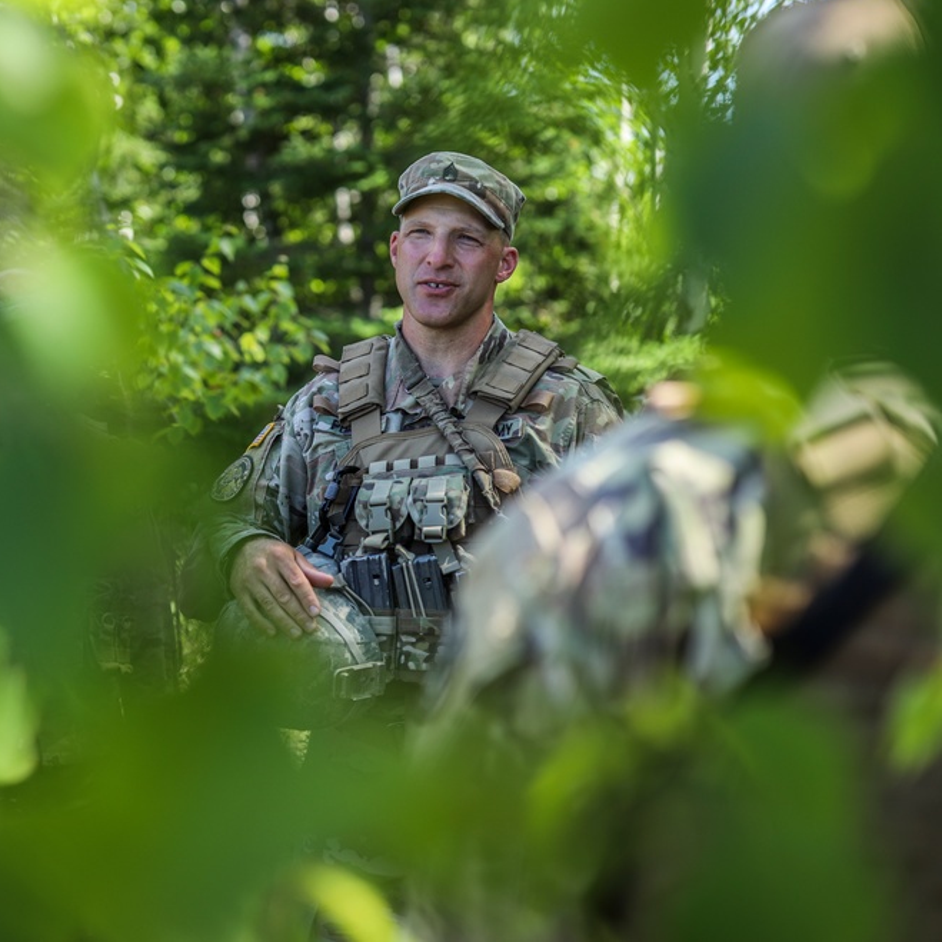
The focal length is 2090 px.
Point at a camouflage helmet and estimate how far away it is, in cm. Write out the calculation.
Pixel: (315, 661)
Edge pixels: (217, 638), (385, 676)
Apparent span = √((385 − 217)² + (676 − 638)²) = 172 px
Actual span ≈ 22.7 cm
Depth = focal length × actual span / apparent span = 2090 × 22.7 / 172 = 275.8 cm
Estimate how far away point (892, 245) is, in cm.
239.5
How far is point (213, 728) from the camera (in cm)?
246.8
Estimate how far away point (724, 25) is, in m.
2.478
